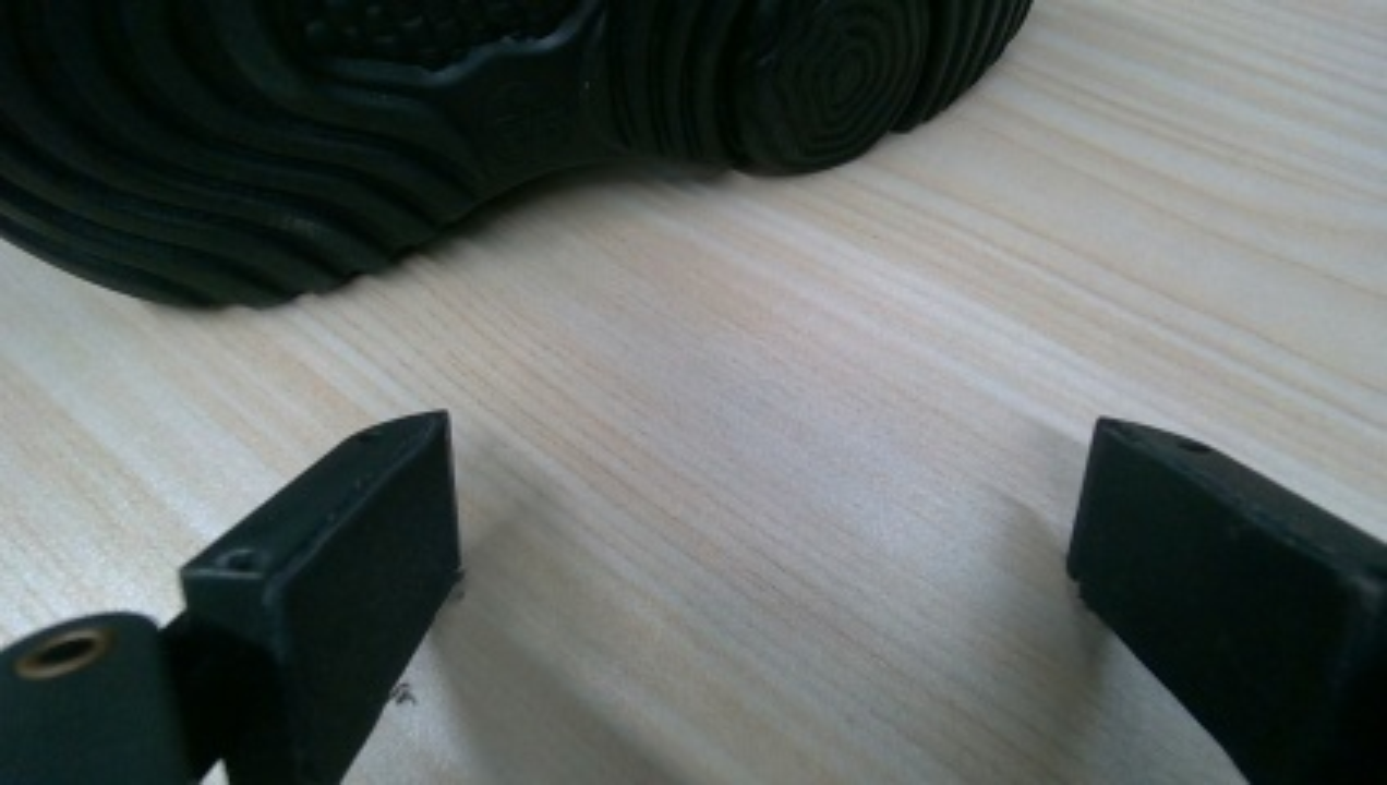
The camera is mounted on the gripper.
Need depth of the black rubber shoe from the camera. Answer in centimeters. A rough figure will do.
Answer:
~9 cm
